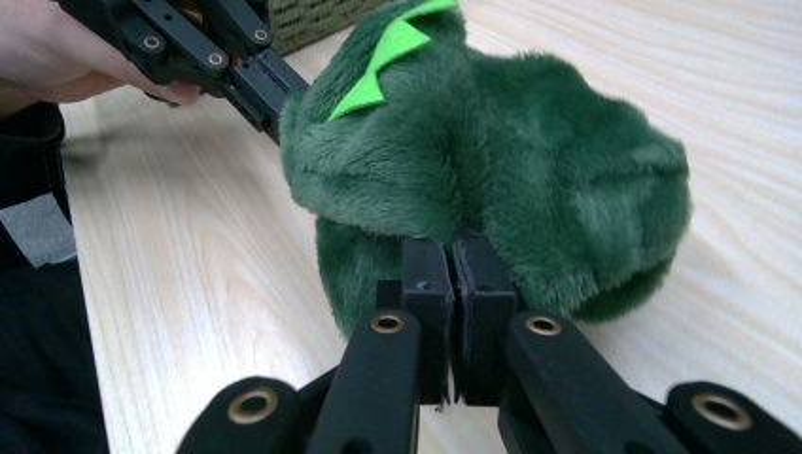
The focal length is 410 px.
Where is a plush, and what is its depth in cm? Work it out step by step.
Position in the image: (449, 140)
Opposite edges: (284, 170), (682, 152)
Size in pixels = √((682 - 284)² + (170 - 152)²) = 398 px
Actual size ≈ 9.9 cm
Distance from the camera = focal length · actual size / size in pixels = 410 · 9.9 / 398 = 10.2 cm
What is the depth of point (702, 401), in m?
0.055
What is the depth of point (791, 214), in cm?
17.7
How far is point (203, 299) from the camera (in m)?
0.201
